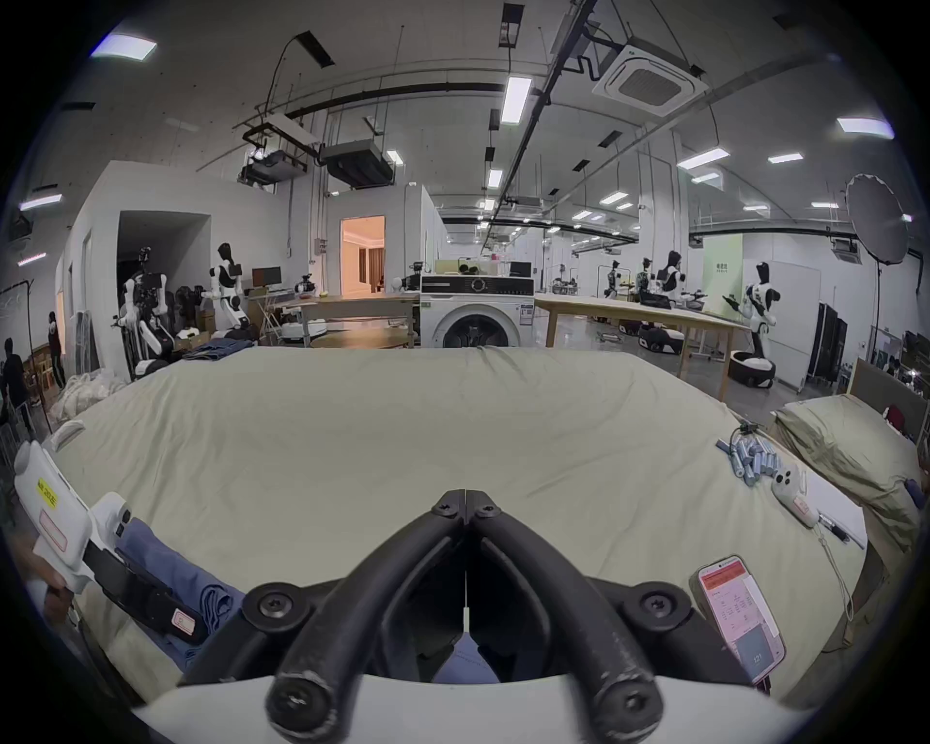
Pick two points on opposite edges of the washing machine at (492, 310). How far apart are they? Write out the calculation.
Real size ≈ 57.7 cm
Edge pixels: (420, 310), (533, 310)
Apparent size = 533 − 420 = 113 px
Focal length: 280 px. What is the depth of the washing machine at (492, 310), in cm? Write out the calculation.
Distance from the camera = focal length × real size / apparent size = 280 × 57.7 / 113 = 143.0 cm
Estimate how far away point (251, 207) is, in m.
3.710
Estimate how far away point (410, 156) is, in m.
6.773
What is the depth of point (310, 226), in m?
4.851
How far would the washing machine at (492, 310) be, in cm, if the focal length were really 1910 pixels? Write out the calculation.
Distance from the camera = focal length × real size / apparent size = 1910 × 57.7 / 113 = 975.3 cm
